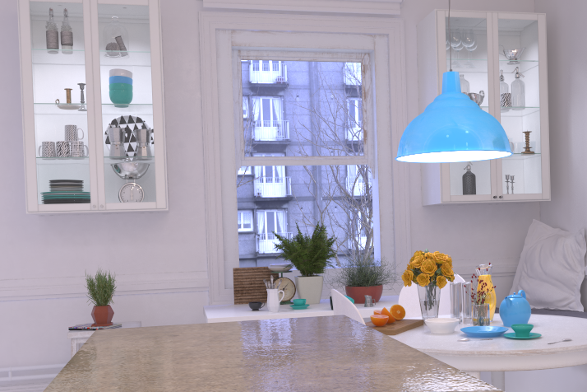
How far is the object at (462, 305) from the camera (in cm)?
338.6
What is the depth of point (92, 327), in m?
4.386
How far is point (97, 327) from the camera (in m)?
4.388
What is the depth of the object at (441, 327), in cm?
310.6
